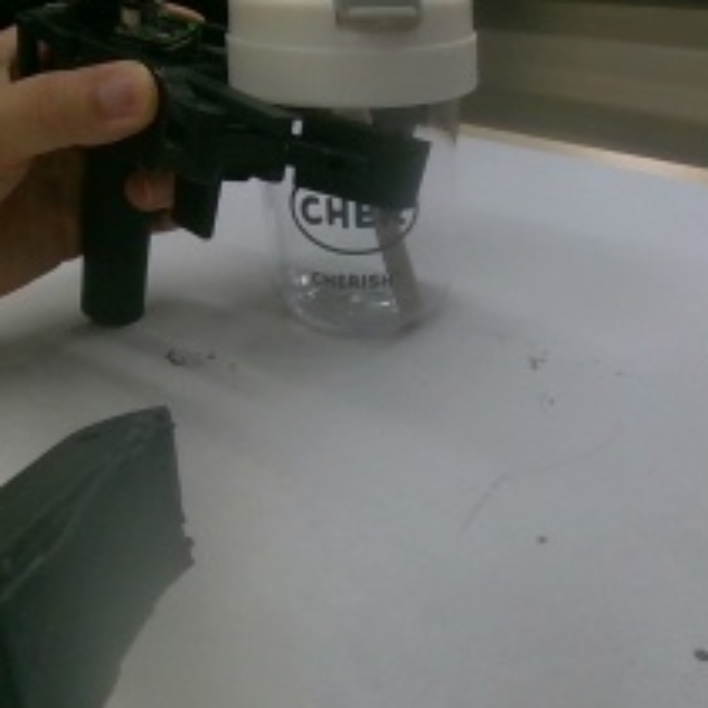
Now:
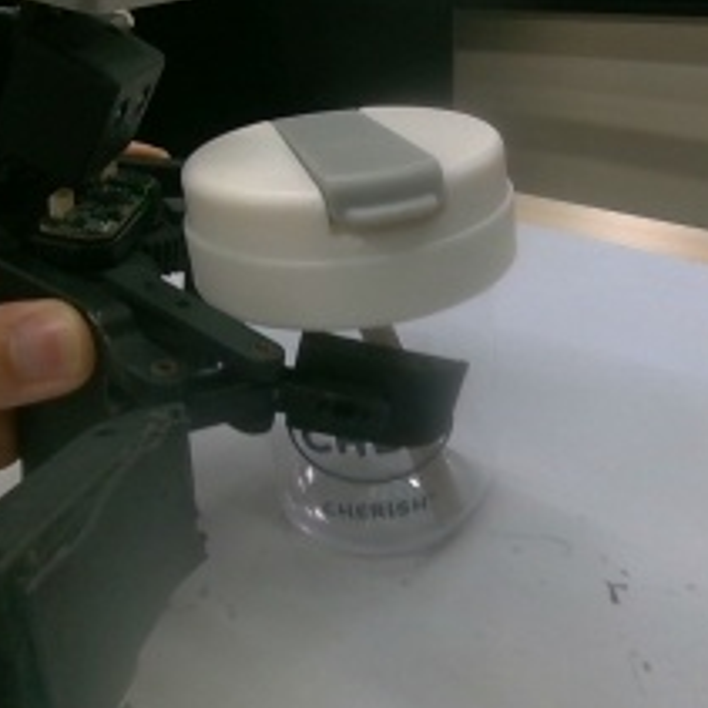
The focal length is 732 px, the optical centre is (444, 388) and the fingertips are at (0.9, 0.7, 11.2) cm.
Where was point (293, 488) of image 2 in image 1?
[291, 285]
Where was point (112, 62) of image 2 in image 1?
out of view
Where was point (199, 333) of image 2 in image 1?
[231, 101]
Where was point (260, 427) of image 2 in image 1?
[273, 176]
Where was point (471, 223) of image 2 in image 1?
[442, 40]
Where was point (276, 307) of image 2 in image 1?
[291, 87]
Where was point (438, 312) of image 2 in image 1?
[412, 107]
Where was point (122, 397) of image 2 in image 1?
[176, 132]
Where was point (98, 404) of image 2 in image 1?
[158, 143]
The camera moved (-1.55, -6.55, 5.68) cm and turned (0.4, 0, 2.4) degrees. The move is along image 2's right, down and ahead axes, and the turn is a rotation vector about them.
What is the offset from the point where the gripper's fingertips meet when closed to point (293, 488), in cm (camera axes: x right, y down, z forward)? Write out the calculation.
Same point in image 1: (291, 285)
Lens distortion: small
With the camera's turn undone = (291, 285) rotated by (-0.4, 0, -2.4) degrees = (287, 297)
Disparity in y = 297 - 488 = -191 px
Pixels from centre = 297 - 388 = -91 px
Depth = (focal length * move down - pixels from centre * move ahead) / disparity = (732 * (-6.55) - (-91) * 5.68) / (-191) = (-4794.6 - (-516.88)) / (-191) = -4277.72 / (-191) = 22.4 cm
Right of the camera = (x - centre x) * depth / focal length = (293 - 444) * 22.4 / 732 = -4.6 cm
Down from the camera = (y - centre y) * depth / focal length = (488 - 388) * 22.4 / 732 = 3.1 cm
Offset = (right, down, depth) - fingertips = (-4.6, 3.1, 22.4) - (0.9, 0.7, 11.2) = (-5.5, 2.4, 11.2) cm
If I closed now, would that point be between the fingertips? no
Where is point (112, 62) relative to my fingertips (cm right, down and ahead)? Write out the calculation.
Same point in image 1: out of view, so can't triangulate
Depth by eye ≈ 15.5 cm
Right of the camera = (x - centre x) * depth / focal length = (112 - 444) * 15.5 / 732 = -7.0 cm
Down from the camera = (y - centre y) * depth / focal length = (62 - 388) * 15.5 / 732 = -6.9 cm
Offset = (right, down, depth) - fingertips = (-7.0, -6.9, 15.5) - (0.9, 0.7, 11.2) = (-7.9, -7.6, 4.3) cm
If I closed now, would that point be between the fingertips? no
